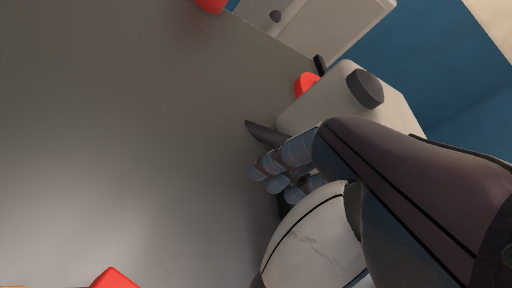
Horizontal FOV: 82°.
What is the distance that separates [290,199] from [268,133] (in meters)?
0.42

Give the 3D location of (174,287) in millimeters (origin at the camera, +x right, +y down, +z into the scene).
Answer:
(-101, 177, 364)

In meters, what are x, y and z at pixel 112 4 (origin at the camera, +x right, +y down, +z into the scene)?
(-0.273, -0.265, 0.561)

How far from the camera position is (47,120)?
375 millimetres

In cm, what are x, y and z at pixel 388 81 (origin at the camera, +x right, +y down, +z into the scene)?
(152.6, -72.0, 340.0)

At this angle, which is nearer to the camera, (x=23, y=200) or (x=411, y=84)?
(x=23, y=200)

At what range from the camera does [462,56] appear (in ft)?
10.60

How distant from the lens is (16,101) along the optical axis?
0.36m

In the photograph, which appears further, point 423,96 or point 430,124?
point 430,124

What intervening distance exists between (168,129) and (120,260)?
215mm

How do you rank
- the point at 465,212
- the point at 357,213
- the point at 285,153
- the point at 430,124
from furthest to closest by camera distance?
the point at 430,124, the point at 285,153, the point at 357,213, the point at 465,212

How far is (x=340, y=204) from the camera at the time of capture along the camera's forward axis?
74mm

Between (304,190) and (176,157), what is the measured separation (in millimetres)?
328

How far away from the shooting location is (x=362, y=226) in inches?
2.68

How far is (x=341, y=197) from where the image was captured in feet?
0.25

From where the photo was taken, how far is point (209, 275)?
1.312 ft

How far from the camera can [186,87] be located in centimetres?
56.7

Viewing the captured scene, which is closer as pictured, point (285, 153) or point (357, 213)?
point (357, 213)

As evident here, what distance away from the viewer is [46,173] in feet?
1.13

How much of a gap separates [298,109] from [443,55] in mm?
3325

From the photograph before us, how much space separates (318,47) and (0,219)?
164.3 centimetres

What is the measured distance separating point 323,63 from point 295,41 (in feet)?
2.21

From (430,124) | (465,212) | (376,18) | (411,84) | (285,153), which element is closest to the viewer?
(465,212)
